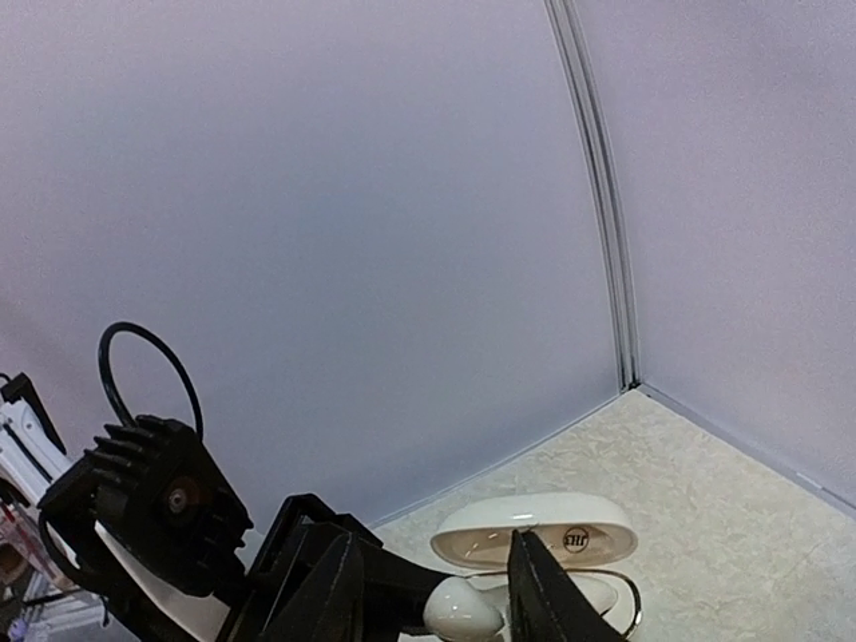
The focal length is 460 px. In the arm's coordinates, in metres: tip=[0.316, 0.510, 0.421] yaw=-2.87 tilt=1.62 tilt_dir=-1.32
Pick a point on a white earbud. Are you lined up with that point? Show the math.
White earbud: at (459, 614)
Going straight down, the gripper lands at: (456, 597)
Offset right in the picture ≈ 0.000 m
Offset up in the picture ≈ -0.005 m
Picture right, in the arm's axes = (cos(yaw), sin(yaw)) = (cos(-2.87), sin(-2.87)) = (-0.963, -0.268)
Picture up, in the arm's axes = (-sin(yaw), cos(yaw)) = (0.268, -0.963)
Move = offset right * picture right + offset up * picture up = 0.000 * (-0.963, -0.268) + (-0.005) * (0.268, -0.963) = (-0.001, 0.005) m
Target = tip + move = (0.316, 0.510) + (-0.001, 0.005) = (0.315, 0.515) m
Distance to move = sqrt((-0.001)^2 + 0.005^2) = 0.005 m
Lined up (within 0.02 m)? 0.005 < 0.02, so yes
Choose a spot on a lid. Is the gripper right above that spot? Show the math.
Lid: at (586, 531)
Going straight down, the gripper lands at: (456, 597)
Offset right in the picture ≈ 0.035 m
Offset up in the picture ≈ 0.005 m
Picture right, in the arm's axes = (cos(yaw), sin(yaw)) = (cos(-2.87), sin(-2.87)) = (-0.963, -0.268)
Picture up, in the arm's axes = (-sin(yaw), cos(yaw)) = (0.268, -0.963)
Move = offset right * picture right + offset up * picture up = 0.035 * (-0.963, -0.268) + 0.005 * (0.268, -0.963) = (-0.032, -0.014) m
Target = tip + move = (0.316, 0.510) + (-0.032, -0.014) = (0.284, 0.496) m
Distance to move = sqrt((-0.032)^2 + (-0.014)^2) = 0.035 m
Lined up (within 0.02 m)? 0.035 >= 0.02, so no
